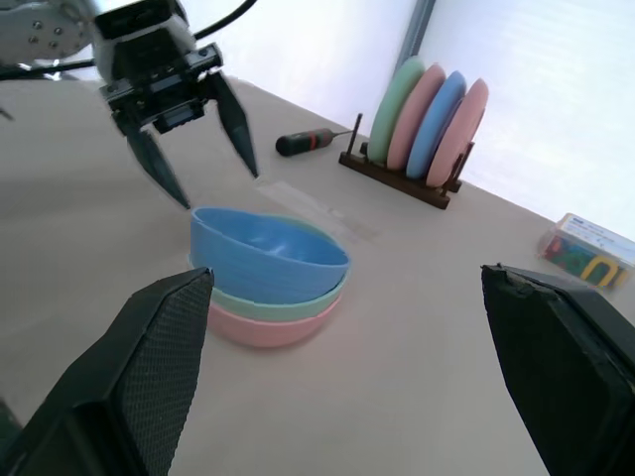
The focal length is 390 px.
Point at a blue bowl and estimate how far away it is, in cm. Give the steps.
Location: (265, 260)
Edges: (190, 246), (344, 274)
Size in the image = sqrt((344 - 190)^2 + (274 - 246)^2) = 157 px
Actual size ≈ 11.6 cm
Depth = focal length * actual size / size in the image = 390 * 11.6 / 157 = 28.8 cm
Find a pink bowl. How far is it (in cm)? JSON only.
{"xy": [239, 329], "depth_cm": 30.6}
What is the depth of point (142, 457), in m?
0.062
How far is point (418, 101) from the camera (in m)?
0.603
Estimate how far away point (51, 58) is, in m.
0.293
